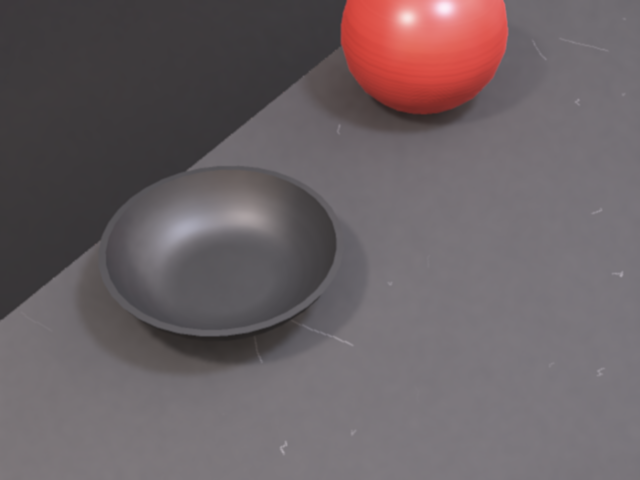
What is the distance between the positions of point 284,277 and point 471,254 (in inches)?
3.35

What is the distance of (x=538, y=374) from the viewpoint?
382mm

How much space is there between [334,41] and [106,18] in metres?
0.291

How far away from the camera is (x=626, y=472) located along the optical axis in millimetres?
349

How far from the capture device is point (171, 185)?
43.1cm

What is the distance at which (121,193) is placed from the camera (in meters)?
0.677

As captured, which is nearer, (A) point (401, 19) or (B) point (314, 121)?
(A) point (401, 19)

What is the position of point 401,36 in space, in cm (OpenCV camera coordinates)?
(3.8, -9.6, 45.5)

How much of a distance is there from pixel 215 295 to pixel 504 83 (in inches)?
8.54

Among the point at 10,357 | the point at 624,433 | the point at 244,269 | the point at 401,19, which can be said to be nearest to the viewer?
the point at 624,433

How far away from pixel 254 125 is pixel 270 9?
10.53 inches

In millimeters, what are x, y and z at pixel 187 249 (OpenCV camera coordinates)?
(-59, 4, 429)

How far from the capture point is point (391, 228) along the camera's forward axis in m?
0.444

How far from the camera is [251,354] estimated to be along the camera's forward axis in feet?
1.280

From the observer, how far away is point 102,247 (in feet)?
1.312

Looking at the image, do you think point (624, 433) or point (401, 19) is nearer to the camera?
point (624, 433)

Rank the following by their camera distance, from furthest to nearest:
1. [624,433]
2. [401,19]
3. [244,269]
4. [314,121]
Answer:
[314,121]
[401,19]
[244,269]
[624,433]

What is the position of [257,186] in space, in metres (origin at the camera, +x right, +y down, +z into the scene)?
(-0.028, -0.024, 0.437)

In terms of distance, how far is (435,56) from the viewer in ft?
1.496

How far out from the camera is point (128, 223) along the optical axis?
41.8 centimetres

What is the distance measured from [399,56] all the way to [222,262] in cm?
13.1

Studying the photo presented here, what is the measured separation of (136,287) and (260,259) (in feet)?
0.183
